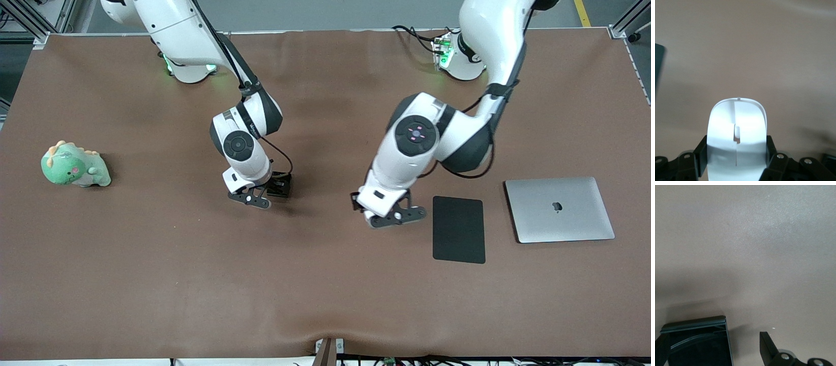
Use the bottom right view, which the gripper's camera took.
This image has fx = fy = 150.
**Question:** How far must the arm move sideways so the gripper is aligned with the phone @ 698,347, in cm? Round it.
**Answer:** My estimate is 2 cm left.

